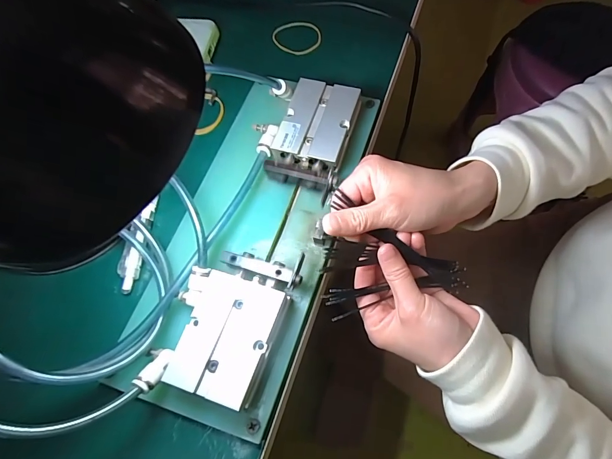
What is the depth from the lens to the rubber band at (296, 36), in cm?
34.9
